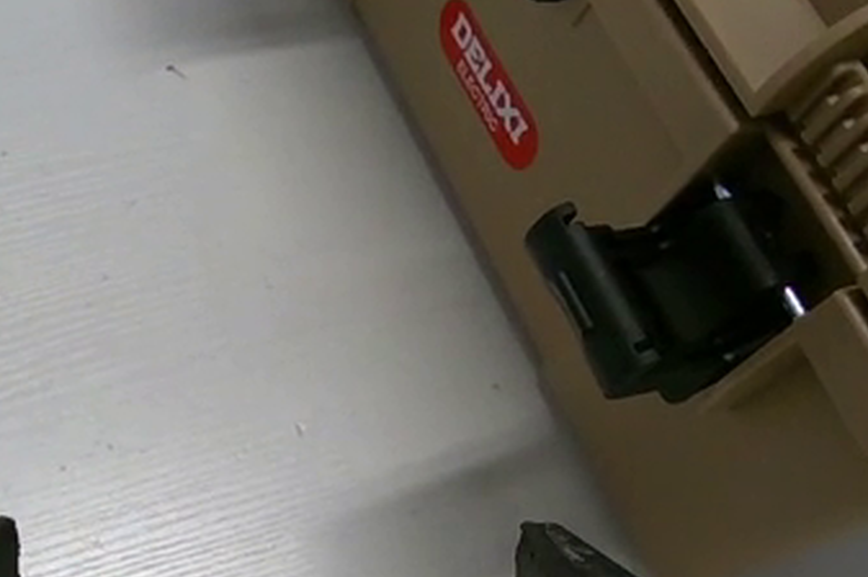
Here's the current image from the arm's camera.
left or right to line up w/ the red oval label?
right
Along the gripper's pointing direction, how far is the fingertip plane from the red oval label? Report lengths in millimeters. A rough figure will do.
267
